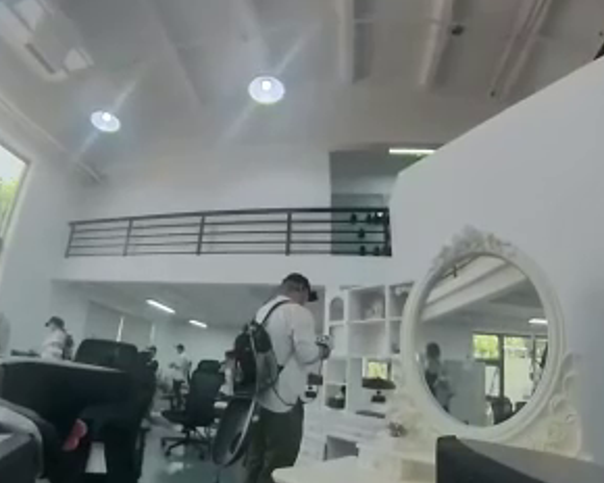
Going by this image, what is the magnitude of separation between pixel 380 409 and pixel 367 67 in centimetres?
483.8

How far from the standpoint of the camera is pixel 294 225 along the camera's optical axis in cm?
459.5

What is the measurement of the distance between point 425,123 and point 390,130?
61.3 centimetres

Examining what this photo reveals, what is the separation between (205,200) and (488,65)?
4.982 metres

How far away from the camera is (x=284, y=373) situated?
163.8 cm

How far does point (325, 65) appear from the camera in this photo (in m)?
4.757

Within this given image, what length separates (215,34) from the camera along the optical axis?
403.6cm

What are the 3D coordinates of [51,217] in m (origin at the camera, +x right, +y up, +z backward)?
(-4.212, 0.540, -4.345)

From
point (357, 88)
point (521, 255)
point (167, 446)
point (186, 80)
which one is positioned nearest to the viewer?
point (521, 255)

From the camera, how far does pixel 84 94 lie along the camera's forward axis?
4.108 m

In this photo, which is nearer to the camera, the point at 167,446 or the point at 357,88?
the point at 167,446

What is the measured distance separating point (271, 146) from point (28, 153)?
4.029 meters

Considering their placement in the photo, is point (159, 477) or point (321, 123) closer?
point (159, 477)

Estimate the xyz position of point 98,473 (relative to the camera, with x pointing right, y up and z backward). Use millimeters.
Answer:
(-887, -1052, -1000)

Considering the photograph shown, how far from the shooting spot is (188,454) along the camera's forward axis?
2.639 meters

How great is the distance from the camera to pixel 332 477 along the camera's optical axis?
0.832m

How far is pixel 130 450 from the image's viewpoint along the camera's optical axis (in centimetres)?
115.9

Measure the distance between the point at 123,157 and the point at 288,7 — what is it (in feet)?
12.447

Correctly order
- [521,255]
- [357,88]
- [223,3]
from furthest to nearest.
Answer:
1. [357,88]
2. [223,3]
3. [521,255]

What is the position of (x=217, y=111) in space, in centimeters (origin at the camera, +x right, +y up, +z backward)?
(-136.6, 225.9, -515.2)

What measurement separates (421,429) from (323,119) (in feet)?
16.288

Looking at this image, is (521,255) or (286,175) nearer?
(521,255)

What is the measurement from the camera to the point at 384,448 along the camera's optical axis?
917 millimetres
